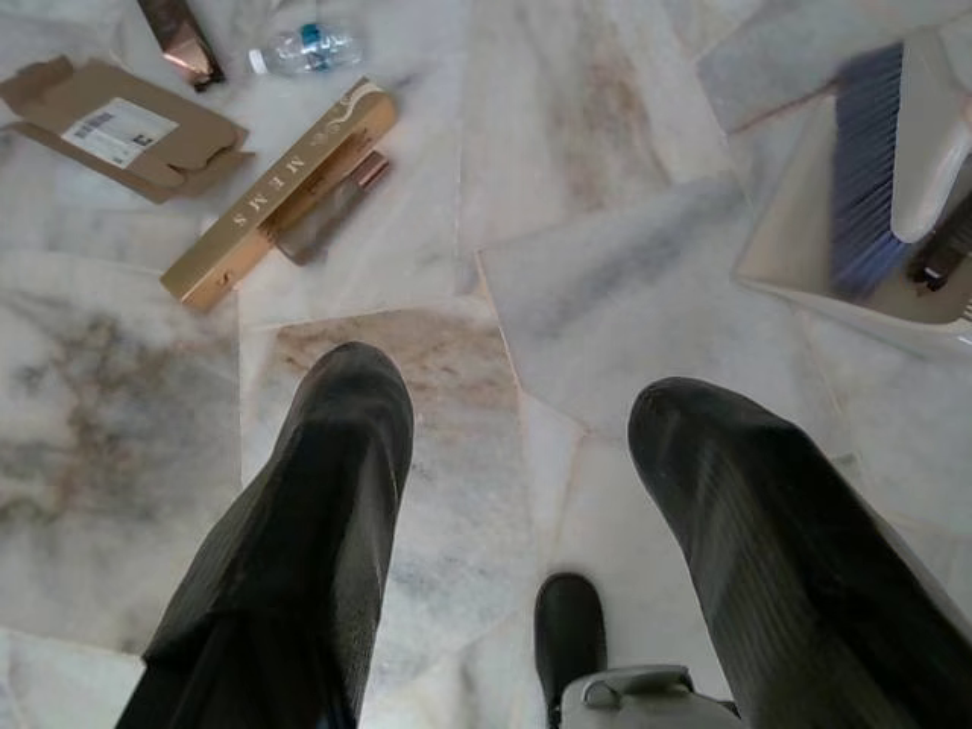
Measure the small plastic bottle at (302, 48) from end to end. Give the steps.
Real size ≈ 14.6 cm
Edges: (249, 57), (358, 40)
Size in pixels = √((358 − 249)² + (57 − 40)²) = 110 px
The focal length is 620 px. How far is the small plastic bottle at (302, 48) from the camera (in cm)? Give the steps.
Distance = focal length × real size / size in pixels = 620 × 14.6 / 110 = 82.3 cm
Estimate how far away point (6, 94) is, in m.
0.802
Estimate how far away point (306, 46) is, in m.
0.789
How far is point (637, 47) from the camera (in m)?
0.805
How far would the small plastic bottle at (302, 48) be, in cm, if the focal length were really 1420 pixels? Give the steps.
Distance = focal length × real size / size in pixels = 1420 × 14.6 / 110 = 188.5 cm
